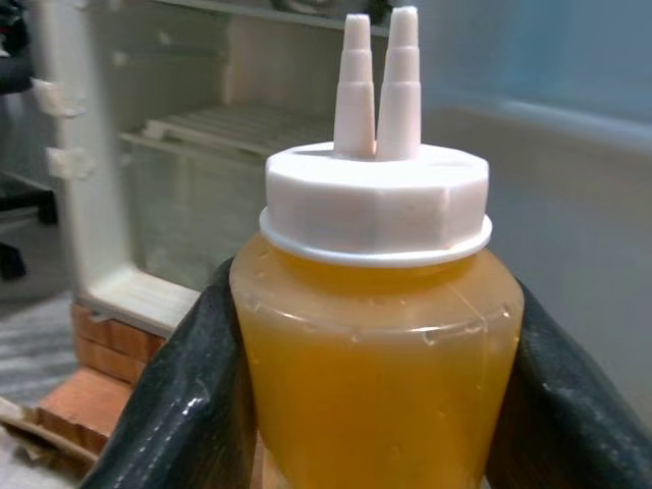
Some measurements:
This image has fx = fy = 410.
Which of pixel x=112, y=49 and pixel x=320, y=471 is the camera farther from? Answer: Pixel x=112, y=49.
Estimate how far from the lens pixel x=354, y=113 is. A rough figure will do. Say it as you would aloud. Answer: Six centimetres.
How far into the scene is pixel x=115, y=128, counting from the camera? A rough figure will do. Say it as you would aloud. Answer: Fifty-seven centimetres.
